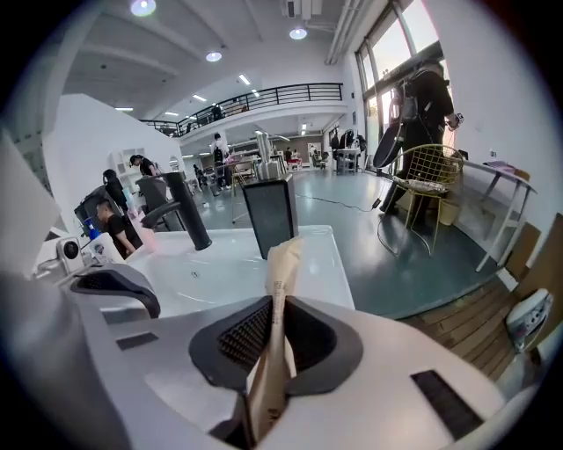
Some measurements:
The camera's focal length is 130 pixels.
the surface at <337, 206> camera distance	1.6 m
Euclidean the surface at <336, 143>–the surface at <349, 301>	5.3 m
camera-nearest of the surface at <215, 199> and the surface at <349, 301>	The surface at <349, 301>
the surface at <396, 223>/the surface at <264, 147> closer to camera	The surface at <264, 147>
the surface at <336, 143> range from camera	4.0 m
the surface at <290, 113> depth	4.1 m
